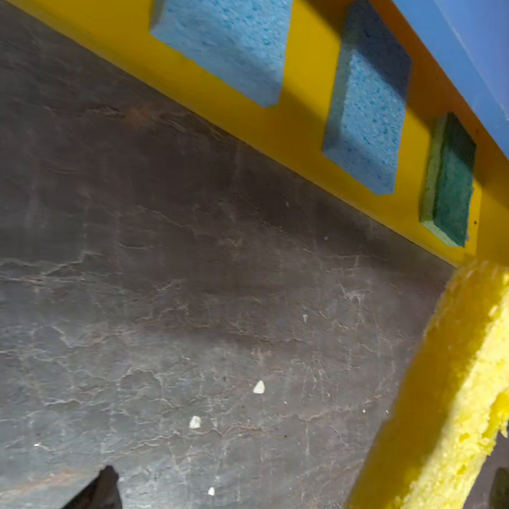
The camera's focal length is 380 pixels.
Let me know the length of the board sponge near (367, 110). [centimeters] 12.1 centimeters
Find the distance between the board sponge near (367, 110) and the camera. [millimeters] 290 millimeters
